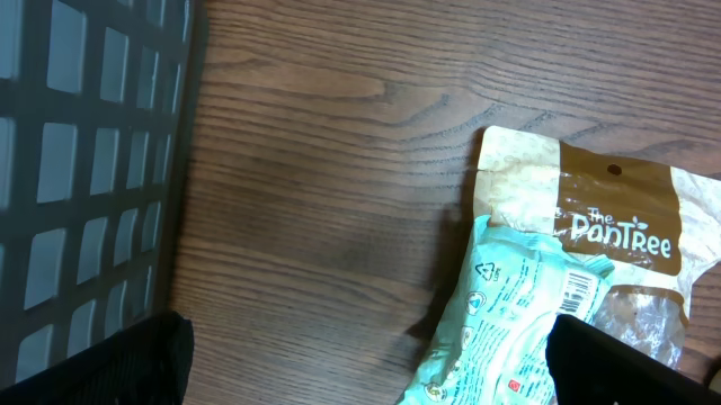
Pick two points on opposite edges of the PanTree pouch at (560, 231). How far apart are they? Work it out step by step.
Real size ~ 12.9 cm
Opposite edges: (474, 205), (699, 275)
Apparent size = sqrt((699 - 474)**2 + (275 - 205)**2) = 236 px
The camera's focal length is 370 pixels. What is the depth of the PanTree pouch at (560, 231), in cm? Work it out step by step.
Distance = focal length * real size / apparent size = 370 * 12.9 / 236 = 20.2 cm
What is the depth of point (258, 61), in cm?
22.9
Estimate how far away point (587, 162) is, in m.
0.205
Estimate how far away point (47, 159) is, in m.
0.114
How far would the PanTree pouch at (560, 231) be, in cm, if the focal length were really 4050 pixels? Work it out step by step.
Distance = focal length * real size / apparent size = 4050 * 12.9 / 236 = 221.4 cm
